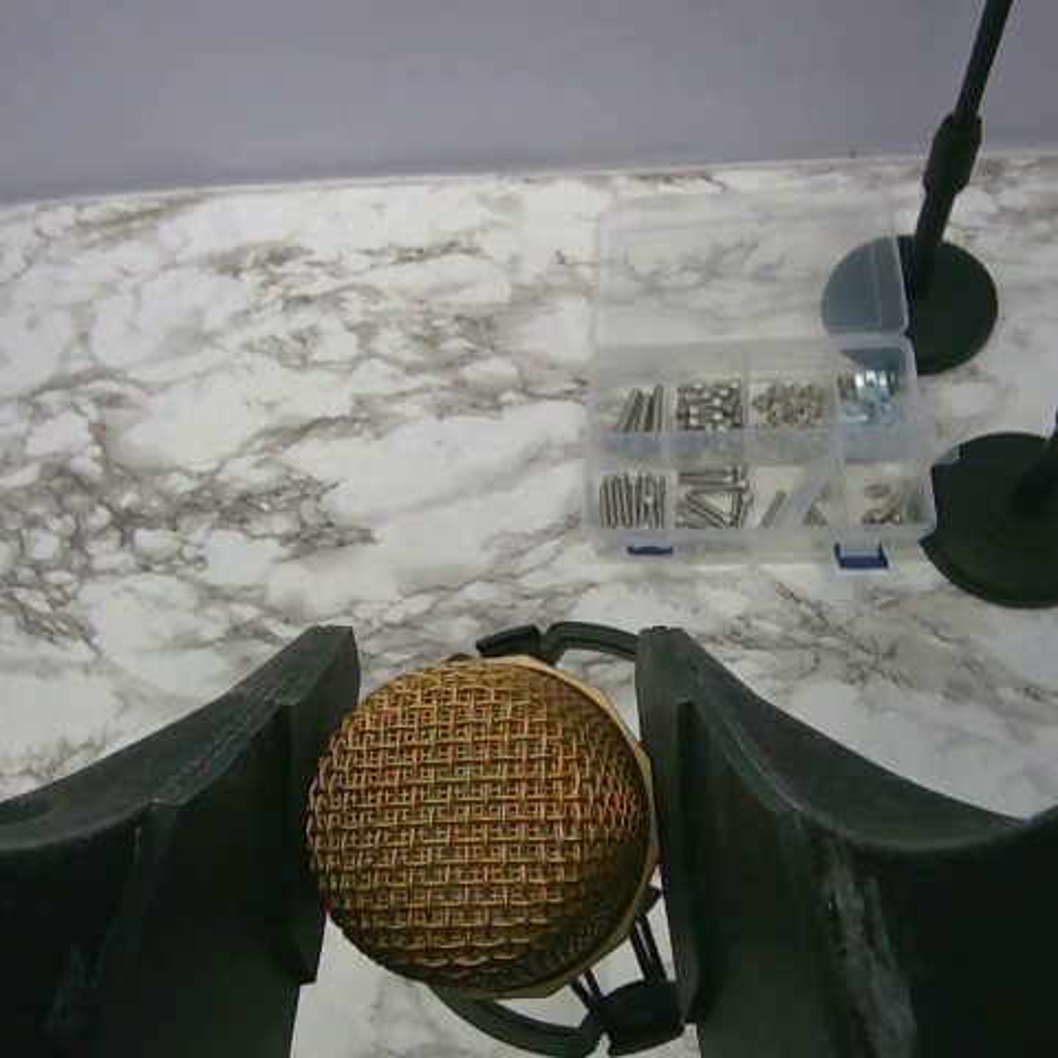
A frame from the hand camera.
- Can you estimate how wide the gold microphone at 481,821 actually is? Give it in centimeters. Just the number.
= 4.6
- Quick one: depth of the gold microphone at 481,821? Give it in centimeters. Just the number.
= 11.0
